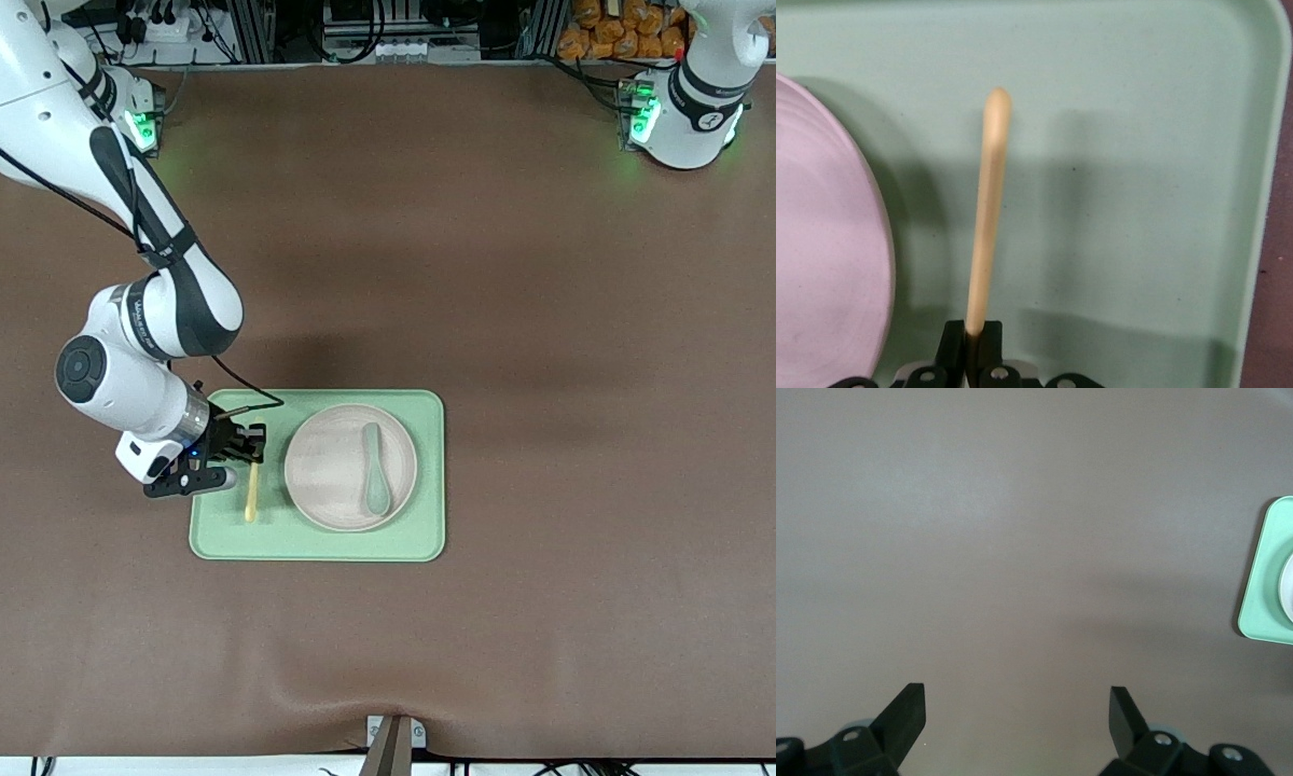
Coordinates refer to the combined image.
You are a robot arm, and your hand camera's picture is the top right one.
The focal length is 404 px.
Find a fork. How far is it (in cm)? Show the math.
Position in the image: (985, 212)
Edges: (967, 379), (1000, 87)
Size in the image = √((1000 − 967)² + (379 − 87)²) = 294 px
Actual size ≈ 10.3 cm
Depth = focal length × actual size / size in the image = 404 × 10.3 / 294 = 14.2 cm
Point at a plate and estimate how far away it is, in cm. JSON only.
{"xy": [801, 254], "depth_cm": 21.9}
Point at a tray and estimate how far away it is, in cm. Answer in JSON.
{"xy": [1155, 212], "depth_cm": 16.3}
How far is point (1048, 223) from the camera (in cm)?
17.7
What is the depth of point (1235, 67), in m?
0.150
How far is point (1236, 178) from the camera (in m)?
0.152
